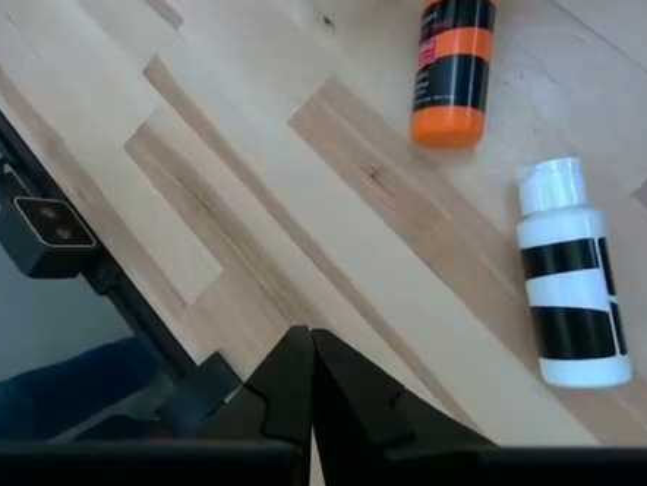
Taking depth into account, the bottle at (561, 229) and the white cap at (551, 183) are 2.1 cm apart.
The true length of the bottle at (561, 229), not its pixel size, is 9.7 cm.
